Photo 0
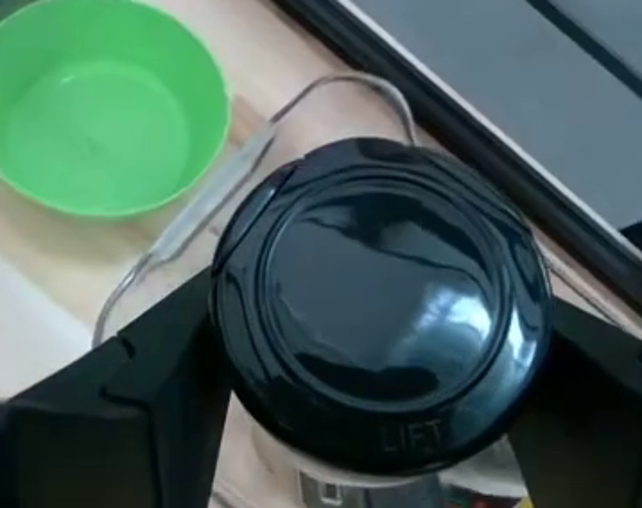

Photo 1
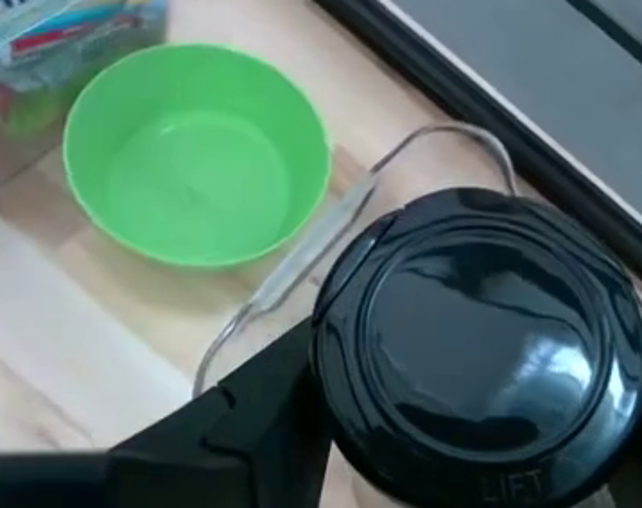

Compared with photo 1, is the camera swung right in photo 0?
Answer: yes
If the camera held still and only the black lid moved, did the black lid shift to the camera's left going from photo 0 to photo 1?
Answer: no
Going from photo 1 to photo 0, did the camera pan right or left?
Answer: right
